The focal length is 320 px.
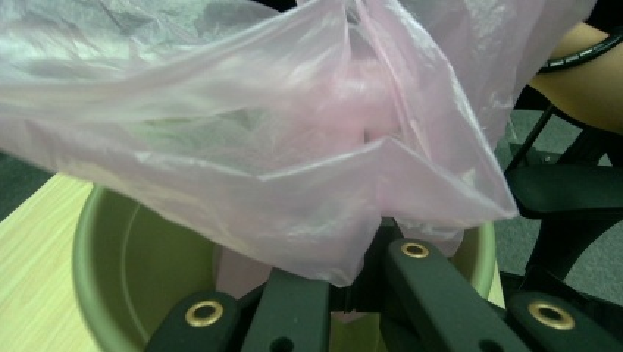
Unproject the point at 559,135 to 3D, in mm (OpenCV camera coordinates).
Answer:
(1219, -200, 1559)

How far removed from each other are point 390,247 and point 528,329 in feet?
0.10

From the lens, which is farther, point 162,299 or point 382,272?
point 162,299

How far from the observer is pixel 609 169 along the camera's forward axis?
475 mm

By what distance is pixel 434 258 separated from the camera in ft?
0.23

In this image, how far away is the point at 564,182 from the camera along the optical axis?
45.7 cm

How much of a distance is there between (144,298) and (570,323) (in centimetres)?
19.1

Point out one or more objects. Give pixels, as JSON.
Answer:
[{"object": "pink bag", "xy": [279, 147]}]

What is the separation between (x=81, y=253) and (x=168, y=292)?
76 millimetres

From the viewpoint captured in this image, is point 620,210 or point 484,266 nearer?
point 484,266

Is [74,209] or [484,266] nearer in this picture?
[484,266]

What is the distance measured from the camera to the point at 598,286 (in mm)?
1035

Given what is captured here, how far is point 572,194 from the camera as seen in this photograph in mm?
441

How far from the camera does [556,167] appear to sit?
1.563 feet

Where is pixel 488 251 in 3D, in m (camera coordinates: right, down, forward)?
(0.085, 0.036, 0.152)

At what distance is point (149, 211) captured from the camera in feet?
0.71

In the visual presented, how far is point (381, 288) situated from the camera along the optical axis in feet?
0.26

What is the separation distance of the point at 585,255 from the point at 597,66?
1.16 meters
